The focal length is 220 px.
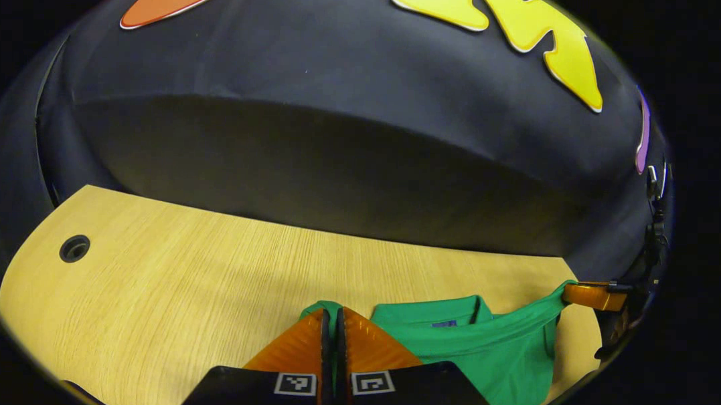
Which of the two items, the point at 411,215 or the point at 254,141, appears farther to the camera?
the point at 411,215

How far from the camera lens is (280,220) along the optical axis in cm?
26.7

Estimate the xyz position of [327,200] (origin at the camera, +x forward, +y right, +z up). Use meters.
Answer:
(0.242, -0.037, 0.003)

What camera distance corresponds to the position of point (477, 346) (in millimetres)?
175

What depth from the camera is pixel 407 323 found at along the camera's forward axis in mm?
208

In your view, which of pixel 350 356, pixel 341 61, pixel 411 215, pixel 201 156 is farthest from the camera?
pixel 411 215

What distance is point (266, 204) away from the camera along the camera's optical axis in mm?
244

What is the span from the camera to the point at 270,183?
220 mm

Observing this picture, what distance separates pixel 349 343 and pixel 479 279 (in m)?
0.274

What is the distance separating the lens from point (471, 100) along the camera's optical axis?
0.160 meters

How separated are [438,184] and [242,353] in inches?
11.27

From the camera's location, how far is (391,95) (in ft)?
0.527

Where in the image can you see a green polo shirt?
[491, 353]

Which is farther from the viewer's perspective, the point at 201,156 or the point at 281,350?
the point at 201,156

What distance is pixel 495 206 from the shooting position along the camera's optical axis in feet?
0.834

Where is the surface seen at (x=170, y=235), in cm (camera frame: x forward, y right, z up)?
(20.5, -25.9, -4.9)

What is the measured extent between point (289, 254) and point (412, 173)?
180 millimetres

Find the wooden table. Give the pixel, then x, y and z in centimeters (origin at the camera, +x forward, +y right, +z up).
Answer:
[183, 287], at (16.0, -19.7, -10.7)

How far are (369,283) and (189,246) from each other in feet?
0.786
